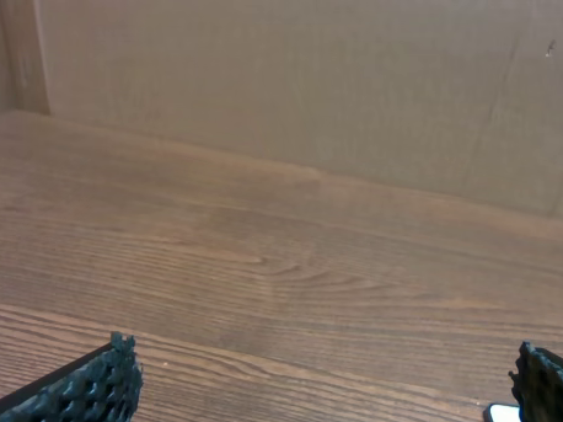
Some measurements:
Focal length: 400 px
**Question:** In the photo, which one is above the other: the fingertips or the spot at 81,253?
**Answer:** the spot at 81,253

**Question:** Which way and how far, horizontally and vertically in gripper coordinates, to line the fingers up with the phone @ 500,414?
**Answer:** 12.2 cm to the right and 17.7 cm down

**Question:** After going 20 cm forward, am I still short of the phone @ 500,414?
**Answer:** no

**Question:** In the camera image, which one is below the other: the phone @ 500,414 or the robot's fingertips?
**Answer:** the phone @ 500,414

